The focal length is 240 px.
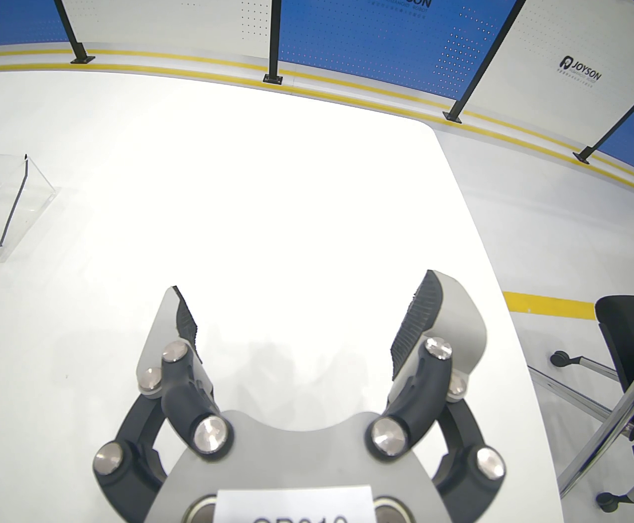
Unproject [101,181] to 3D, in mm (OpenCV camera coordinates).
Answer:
(-249, -93, 263)

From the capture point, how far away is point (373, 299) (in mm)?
240

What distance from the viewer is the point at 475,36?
4.692ft

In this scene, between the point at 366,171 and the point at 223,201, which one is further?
the point at 366,171

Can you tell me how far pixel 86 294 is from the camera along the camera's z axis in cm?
19.5

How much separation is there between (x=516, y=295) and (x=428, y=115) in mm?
1586

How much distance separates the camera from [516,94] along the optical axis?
1.85 m

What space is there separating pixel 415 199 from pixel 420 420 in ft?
1.02

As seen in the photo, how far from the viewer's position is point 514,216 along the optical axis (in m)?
1.46

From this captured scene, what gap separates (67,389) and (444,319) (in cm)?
24.0

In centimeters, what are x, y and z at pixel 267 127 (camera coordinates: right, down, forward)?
(-7.7, -21.0, 36.7)

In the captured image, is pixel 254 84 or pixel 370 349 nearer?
pixel 370 349

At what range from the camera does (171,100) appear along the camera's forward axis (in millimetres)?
364

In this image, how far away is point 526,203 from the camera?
5.164 feet

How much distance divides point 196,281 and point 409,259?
0.22m

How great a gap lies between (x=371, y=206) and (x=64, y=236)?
33.2cm

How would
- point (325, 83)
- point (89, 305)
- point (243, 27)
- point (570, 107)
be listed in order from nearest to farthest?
point (89, 305)
point (243, 27)
point (325, 83)
point (570, 107)

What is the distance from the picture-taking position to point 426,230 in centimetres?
30.3

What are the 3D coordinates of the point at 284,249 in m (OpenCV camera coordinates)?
(-0.033, -0.014, 0.254)

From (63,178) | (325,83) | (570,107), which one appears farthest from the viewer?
(570,107)

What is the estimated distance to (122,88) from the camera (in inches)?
14.01

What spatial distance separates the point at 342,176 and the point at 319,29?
1478 millimetres

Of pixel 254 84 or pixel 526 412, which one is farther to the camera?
pixel 254 84
